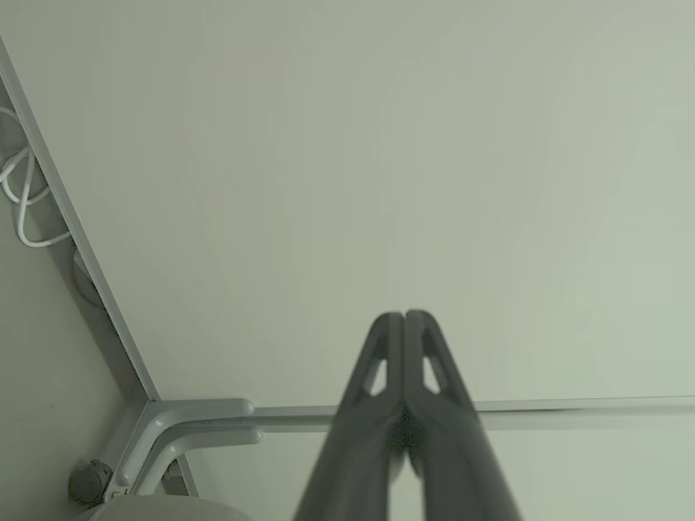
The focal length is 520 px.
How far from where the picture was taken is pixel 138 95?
0.655m

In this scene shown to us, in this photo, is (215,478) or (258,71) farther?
(215,478)

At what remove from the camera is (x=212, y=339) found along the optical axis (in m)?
0.855

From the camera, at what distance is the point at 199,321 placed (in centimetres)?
83.8

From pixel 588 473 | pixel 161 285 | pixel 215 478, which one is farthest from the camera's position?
pixel 215 478

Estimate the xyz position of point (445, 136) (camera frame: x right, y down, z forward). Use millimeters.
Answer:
(123, -156, 638)

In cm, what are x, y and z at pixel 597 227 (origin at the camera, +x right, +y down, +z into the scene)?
(34.9, -4.8, 67.8)

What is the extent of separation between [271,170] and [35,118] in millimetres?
293

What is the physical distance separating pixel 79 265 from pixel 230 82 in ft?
1.425

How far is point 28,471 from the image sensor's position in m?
0.739

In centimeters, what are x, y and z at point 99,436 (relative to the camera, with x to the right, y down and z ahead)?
(-41.4, 29.7, 89.8)

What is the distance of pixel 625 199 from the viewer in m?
0.650

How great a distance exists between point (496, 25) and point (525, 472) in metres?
0.793

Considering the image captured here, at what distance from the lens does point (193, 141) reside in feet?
2.227

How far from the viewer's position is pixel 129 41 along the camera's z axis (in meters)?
0.623

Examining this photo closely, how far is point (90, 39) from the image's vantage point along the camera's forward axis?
62.7cm

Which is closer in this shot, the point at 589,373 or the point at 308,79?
the point at 308,79

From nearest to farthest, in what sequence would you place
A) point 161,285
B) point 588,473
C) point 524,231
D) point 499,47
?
point 499,47 < point 524,231 < point 161,285 < point 588,473

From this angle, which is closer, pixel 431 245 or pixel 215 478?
pixel 431 245

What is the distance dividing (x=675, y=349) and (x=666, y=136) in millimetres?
372

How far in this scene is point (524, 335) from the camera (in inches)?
31.00

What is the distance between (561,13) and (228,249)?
523mm

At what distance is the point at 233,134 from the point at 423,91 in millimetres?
240
